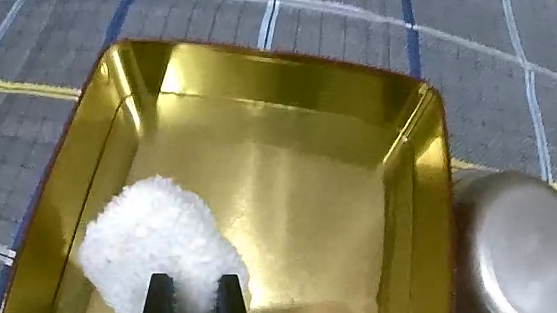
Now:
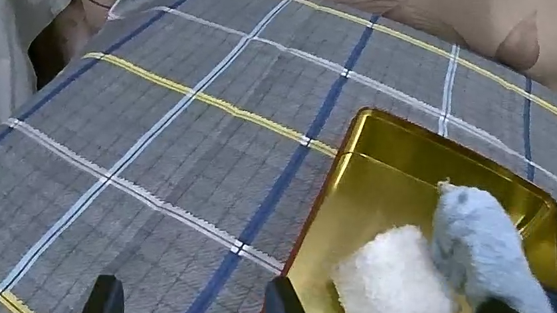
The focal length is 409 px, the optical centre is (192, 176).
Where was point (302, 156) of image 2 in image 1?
hidden
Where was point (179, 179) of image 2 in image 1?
out of view
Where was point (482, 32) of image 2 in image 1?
out of view
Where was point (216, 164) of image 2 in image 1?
out of view
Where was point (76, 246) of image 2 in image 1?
out of view
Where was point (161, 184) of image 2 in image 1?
out of view
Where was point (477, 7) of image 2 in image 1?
out of view
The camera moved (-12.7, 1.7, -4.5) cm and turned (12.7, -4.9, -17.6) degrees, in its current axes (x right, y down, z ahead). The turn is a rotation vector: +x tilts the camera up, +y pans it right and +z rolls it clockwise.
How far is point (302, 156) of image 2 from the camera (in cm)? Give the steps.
In image 1: hidden, so can't triangulate
Depth by eye ≈ 29.8 cm
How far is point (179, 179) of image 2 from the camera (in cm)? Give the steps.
In image 1: out of view, so can't triangulate
Depth by eye ≈ 28.3 cm
